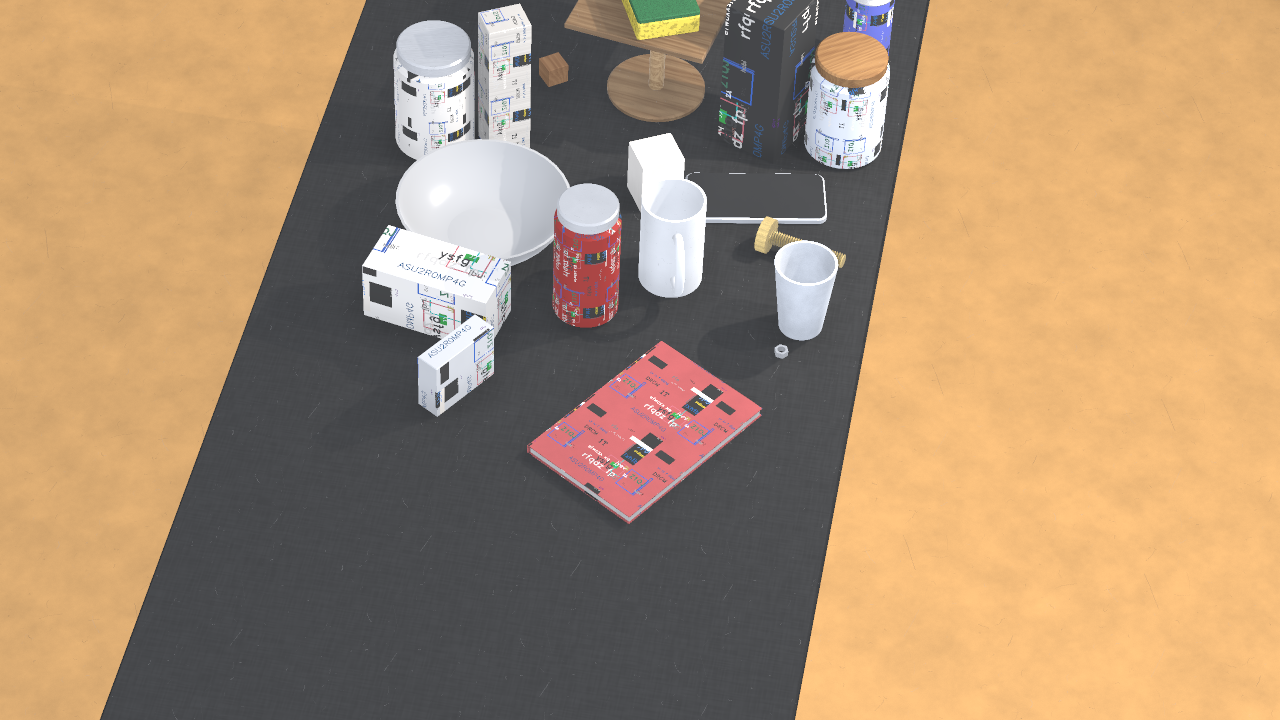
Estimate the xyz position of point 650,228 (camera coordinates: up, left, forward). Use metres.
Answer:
(0.136, -0.011, 3.431)

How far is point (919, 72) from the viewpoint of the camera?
489.9cm

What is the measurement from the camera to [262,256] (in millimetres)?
4589

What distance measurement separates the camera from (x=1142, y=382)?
447.8 cm

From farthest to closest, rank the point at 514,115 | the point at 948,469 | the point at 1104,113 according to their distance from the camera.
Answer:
the point at 1104,113 > the point at 948,469 > the point at 514,115

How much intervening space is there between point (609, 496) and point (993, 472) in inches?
46.58

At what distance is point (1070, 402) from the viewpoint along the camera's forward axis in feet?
14.593

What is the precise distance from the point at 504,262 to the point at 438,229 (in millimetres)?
153

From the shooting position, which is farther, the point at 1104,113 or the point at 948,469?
the point at 1104,113

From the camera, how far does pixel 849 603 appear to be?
4195 mm

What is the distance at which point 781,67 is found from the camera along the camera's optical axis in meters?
3.536

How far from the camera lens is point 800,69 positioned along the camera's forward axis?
3587mm

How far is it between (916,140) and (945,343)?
1.335 feet

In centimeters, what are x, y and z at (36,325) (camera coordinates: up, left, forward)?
(4.7, 81.6, 448.4)

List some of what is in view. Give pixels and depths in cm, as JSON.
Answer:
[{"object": "box", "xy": [433, 284], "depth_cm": 338.9}, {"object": "phone", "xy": [763, 197], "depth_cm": 358.9}]

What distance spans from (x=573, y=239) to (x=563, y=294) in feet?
0.283

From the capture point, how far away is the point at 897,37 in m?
3.791

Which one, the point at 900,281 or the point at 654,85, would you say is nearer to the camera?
the point at 654,85
